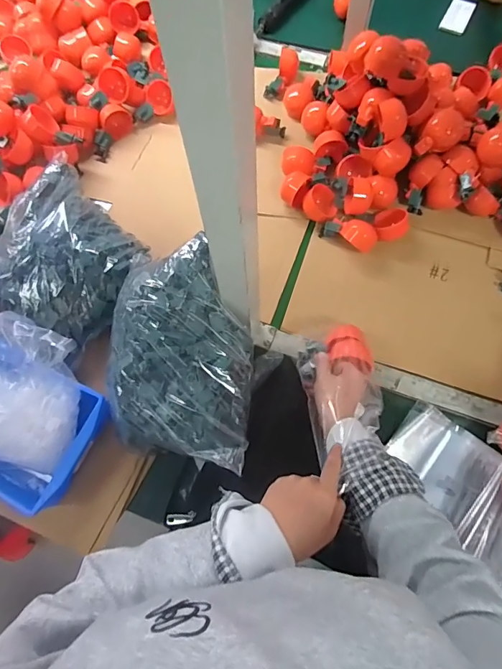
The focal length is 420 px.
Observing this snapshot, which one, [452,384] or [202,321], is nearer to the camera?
[202,321]

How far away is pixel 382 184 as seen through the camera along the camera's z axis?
0.731 m

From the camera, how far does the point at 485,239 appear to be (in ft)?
2.464

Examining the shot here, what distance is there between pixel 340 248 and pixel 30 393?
1.778 feet

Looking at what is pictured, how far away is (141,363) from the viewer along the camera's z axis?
1.787ft

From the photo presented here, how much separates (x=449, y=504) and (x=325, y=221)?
0.492 meters

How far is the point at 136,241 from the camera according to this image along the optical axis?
68.8cm

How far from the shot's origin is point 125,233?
2.279 ft

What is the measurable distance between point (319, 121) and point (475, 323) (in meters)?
0.475

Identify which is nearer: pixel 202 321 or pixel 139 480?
pixel 202 321

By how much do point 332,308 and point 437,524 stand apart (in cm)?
38.6

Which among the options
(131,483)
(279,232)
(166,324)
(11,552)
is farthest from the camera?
(11,552)

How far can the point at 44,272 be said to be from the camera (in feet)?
2.062

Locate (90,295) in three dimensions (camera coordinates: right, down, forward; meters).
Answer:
(-0.248, -0.061, 0.637)

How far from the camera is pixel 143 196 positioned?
0.806 metres

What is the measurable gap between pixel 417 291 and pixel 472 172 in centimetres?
21.7

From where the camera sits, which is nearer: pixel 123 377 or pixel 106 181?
pixel 123 377

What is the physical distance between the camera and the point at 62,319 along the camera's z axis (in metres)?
0.637

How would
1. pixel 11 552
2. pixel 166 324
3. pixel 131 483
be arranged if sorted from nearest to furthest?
pixel 166 324 → pixel 131 483 → pixel 11 552

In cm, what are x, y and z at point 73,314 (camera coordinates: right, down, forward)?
(-27.3, -3.3, 63.7)

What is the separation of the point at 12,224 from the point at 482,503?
2.682ft

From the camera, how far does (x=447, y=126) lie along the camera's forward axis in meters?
0.680

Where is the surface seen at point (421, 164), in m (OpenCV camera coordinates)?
(0.301, -0.303, 0.726)
